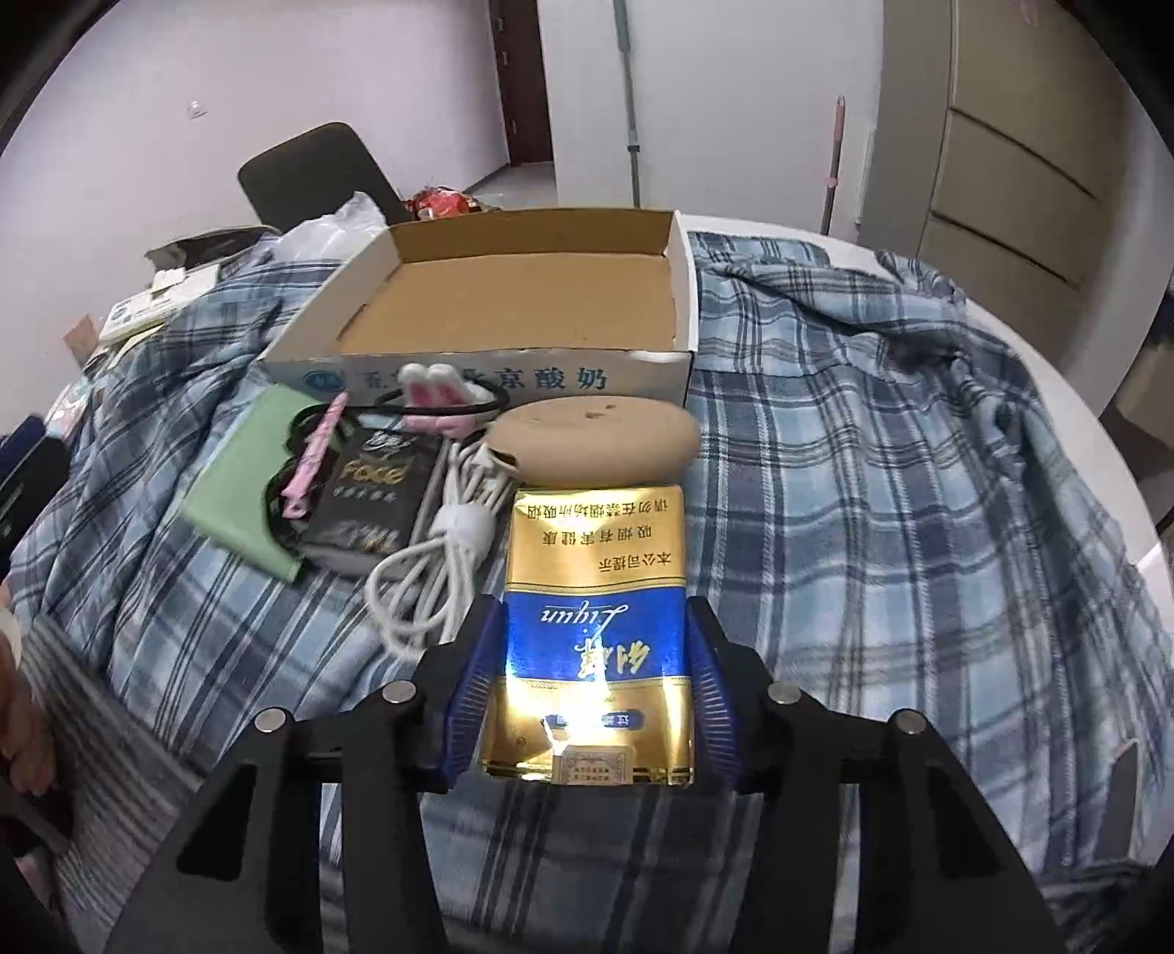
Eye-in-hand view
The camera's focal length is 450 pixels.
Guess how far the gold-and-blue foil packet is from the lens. Looks like 10.2 cm.
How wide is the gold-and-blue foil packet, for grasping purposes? I'd say 4.6 cm.
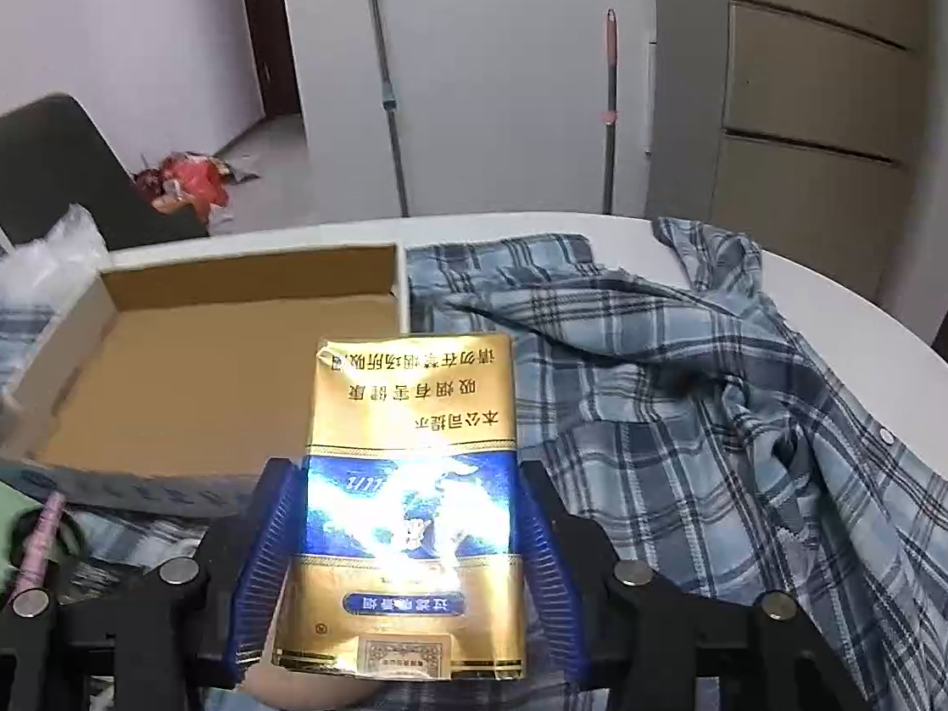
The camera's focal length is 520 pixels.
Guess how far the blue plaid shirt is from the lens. Looks like 24.7 cm.
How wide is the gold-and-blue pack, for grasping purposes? I'd say 4.6 cm.
